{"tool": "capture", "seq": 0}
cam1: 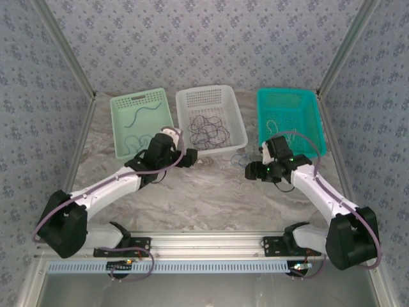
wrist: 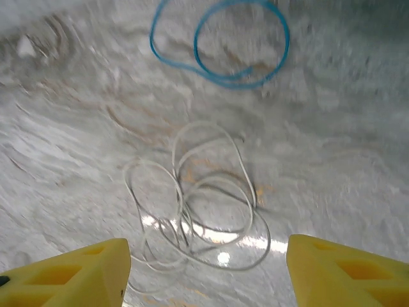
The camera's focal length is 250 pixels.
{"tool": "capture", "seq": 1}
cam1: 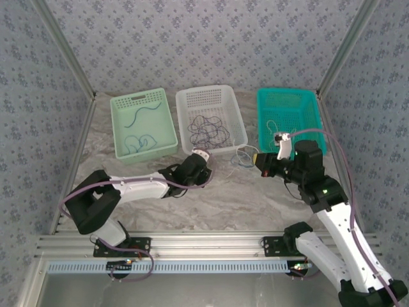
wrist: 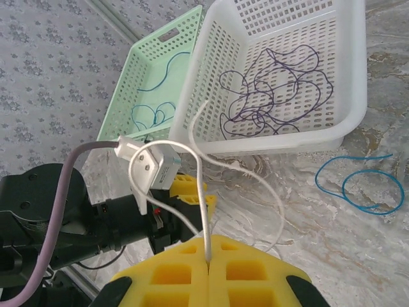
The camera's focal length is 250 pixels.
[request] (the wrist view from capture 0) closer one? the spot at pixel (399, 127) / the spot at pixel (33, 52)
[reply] the spot at pixel (399, 127)
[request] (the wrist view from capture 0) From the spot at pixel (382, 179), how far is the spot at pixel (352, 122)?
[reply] approximately 4cm
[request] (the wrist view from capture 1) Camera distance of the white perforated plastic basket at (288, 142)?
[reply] approximately 27cm
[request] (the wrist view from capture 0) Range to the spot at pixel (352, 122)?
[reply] approximately 14cm
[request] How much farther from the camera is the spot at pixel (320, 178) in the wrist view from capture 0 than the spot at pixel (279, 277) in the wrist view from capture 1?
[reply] 9cm
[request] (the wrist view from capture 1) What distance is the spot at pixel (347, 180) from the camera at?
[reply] approximately 31cm
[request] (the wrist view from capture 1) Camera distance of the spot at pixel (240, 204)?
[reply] approximately 39cm
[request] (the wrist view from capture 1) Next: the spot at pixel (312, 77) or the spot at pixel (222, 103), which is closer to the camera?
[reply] the spot at pixel (312, 77)
